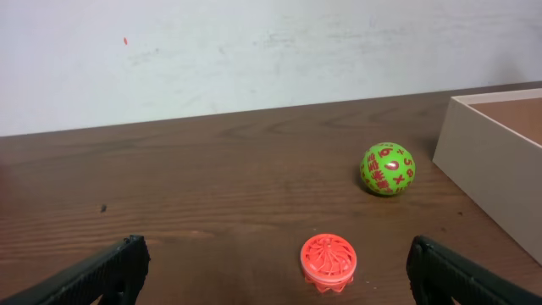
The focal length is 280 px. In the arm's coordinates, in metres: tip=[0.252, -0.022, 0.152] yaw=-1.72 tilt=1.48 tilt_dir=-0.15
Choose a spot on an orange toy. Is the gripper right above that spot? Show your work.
Orange toy: pixel (328, 253)
Going straight down, the gripper lands: below the picture
Offset right in the picture ≈ 0.046 m
Offset up in the picture ≈ 0.108 m
Picture right, in the arm's axes = (cos(yaw), sin(yaw)) = (cos(-1.72), sin(-1.72)) = (-0.149, -0.989)
Picture up, in the arm's axes = (-sin(yaw), cos(yaw)) = (0.989, -0.149)
Move = offset right × picture right + offset up × picture up = 0.046 × (-0.149, -0.989) + 0.108 × (0.989, -0.149) = (0.100, -0.062) m
New position = tip + move = (0.252, -0.022) + (0.100, -0.062) = (0.352, -0.084) m
Length of the move = √(0.100² + (-0.062)²) = 0.118 m
Lined up (within 0.02 m)? 0.118 ≥ 0.02, so no
